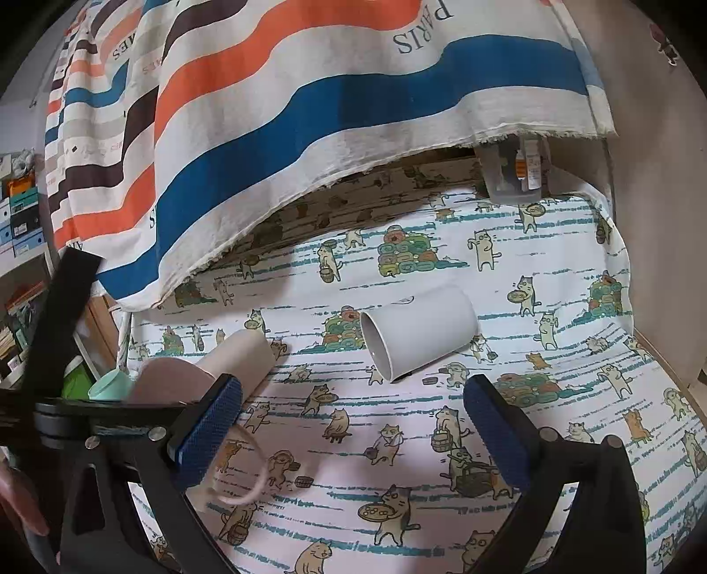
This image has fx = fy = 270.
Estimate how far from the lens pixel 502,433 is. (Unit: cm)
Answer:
I'd say 7.1 centimetres.
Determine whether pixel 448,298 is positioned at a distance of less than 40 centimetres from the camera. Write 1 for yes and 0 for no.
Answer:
1
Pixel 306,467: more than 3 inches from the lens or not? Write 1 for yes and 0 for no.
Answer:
1
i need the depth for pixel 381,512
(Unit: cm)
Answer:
I'd estimate 14.6 centimetres.
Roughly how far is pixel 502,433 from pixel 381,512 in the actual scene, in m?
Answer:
About 0.134 metres.
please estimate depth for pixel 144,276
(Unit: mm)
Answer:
I'd say 373 millimetres.
